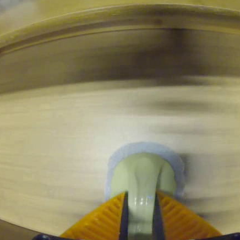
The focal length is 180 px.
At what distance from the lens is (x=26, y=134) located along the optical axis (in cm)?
20.1

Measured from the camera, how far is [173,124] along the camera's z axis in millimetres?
175

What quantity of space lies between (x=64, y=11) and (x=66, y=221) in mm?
226

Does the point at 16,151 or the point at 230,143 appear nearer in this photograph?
the point at 230,143

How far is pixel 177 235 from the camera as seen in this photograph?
7.0cm

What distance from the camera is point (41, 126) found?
0.655 ft

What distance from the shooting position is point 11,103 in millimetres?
218

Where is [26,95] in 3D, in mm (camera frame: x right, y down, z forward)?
(-129, -39, 216)

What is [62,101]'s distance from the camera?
20.4 cm

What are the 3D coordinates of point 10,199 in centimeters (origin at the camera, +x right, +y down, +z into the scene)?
(-15.3, 11.8, 18.0)

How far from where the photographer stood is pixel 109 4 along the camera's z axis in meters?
0.09

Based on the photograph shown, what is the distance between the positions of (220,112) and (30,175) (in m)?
0.23

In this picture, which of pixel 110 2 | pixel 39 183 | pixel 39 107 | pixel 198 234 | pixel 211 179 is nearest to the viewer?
pixel 198 234

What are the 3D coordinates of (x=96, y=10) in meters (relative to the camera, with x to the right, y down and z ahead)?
(-0.018, -0.080, 0.092)

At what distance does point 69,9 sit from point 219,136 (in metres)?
0.19

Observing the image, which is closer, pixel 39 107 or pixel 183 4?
pixel 183 4

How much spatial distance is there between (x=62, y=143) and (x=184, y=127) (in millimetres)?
133

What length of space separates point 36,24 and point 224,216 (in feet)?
0.85

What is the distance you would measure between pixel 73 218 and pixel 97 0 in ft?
0.75

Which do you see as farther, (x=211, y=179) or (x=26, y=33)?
(x=211, y=179)

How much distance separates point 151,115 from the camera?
18.2 cm

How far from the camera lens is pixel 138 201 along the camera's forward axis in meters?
0.11

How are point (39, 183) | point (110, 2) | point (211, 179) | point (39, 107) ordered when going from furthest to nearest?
1. point (39, 107)
2. point (39, 183)
3. point (211, 179)
4. point (110, 2)
